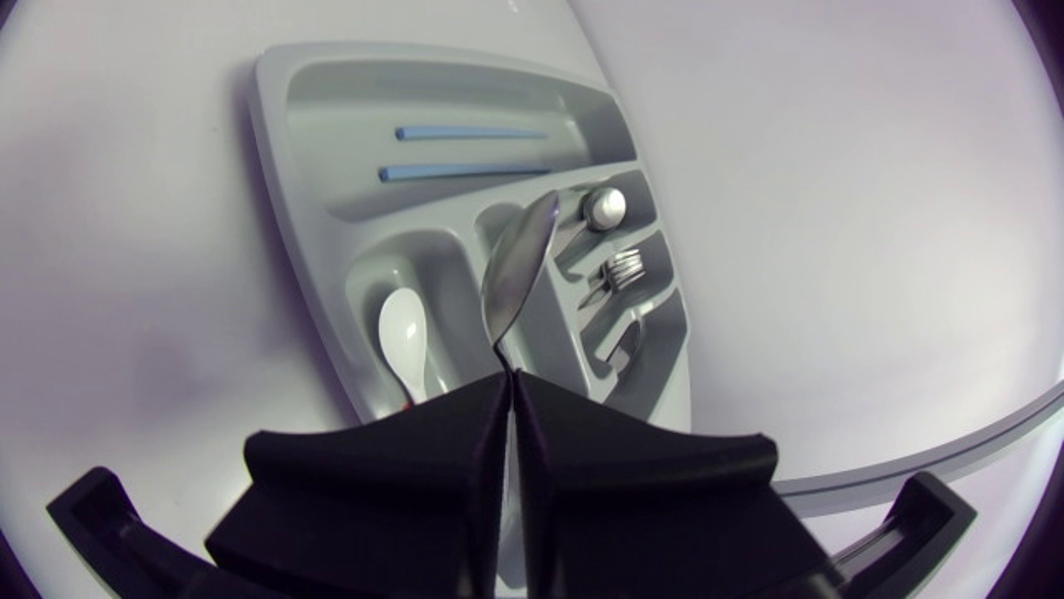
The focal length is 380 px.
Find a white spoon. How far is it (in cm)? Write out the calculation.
Position in the image: (404, 340)
Opposite edges: (402, 288), (402, 385)
Size in pixels = 385 − 288 = 97 px
Actual size ≈ 4.4 cm
Distance from the camera = focal length × actual size / size in pixels = 380 × 4.4 / 97 = 17.2 cm
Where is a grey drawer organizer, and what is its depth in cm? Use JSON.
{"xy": [431, 92], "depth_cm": 19.6}
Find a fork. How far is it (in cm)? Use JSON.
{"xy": [619, 272], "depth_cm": 36.5}
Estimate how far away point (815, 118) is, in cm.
41.9
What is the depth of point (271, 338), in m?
0.123
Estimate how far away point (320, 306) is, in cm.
11.3
